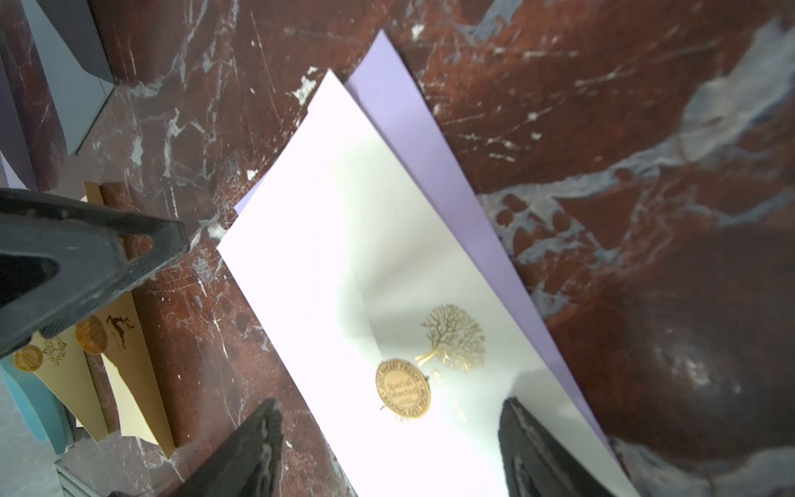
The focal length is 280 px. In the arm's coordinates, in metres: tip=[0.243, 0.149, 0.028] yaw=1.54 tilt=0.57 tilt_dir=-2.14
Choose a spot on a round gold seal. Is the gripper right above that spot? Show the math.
Round gold seal: pixel (401, 384)
Where the gripper would land: (414, 377)
Error right in the picture: about -0.005 m
Error up in the picture: about -0.005 m
Picture right, in the arm's axes = (cos(yaw), sin(yaw)) = (cos(1.54), sin(1.54)) = (0.031, 1.000)
Picture up, in the arm's axes = (-sin(yaw), cos(yaw)) = (-1.000, 0.031)
Move = error right * picture right + error up * picture up = -0.005 * (0.031, 1.000) + (-0.005) * (-1.000, 0.031) = (0.005, -0.005) m
Goal = tip + move = (0.243, 0.149) + (0.005, -0.005) = (0.248, 0.144) m
Distance to move = sqrt(0.005^2 + (-0.005)^2) = 0.007 m
Lined up (within 0.02 m)? 0.007 < 0.02, so yes
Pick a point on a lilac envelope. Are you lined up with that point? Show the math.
Lilac envelope: pixel (382, 87)
Where the gripper would land: (414, 377)
Error right in the picture: about -0.014 m
Error up in the picture: about 0.104 m
Picture right, in the arm's axes = (cos(yaw), sin(yaw)) = (cos(1.54), sin(1.54)) = (0.031, 1.000)
Picture up, in the arm's axes = (-sin(yaw), cos(yaw)) = (-1.000, 0.031)
Move = error right * picture right + error up * picture up = -0.014 * (0.031, 1.000) + 0.104 * (-1.000, 0.031) = (-0.104, -0.011) m
Goal = tip + move = (0.243, 0.149) + (-0.104, -0.011) = (0.139, 0.138) m
Distance to move = sqrt((-0.104)^2 + (-0.011)^2) = 0.105 m
Lined up (within 0.02 m)? 0.105 >= 0.02, so no
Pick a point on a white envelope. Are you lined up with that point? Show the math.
White envelope: pixel (346, 259)
Where the gripper would land: (414, 377)
Error right in the picture: about -0.033 m
Error up in the picture: about 0.041 m
Picture right, in the arm's axes = (cos(yaw), sin(yaw)) = (cos(1.54), sin(1.54)) = (0.031, 1.000)
Picture up, in the arm's axes = (-sin(yaw), cos(yaw)) = (-1.000, 0.031)
Move = error right * picture right + error up * picture up = -0.033 * (0.031, 1.000) + 0.041 * (-1.000, 0.031) = (-0.042, -0.032) m
Goal = tip + move = (0.243, 0.149) + (-0.042, -0.032) = (0.201, 0.117) m
Distance to move = sqrt((-0.042)^2 + (-0.032)^2) = 0.053 m
Lined up (within 0.02 m)? 0.053 >= 0.02, so no
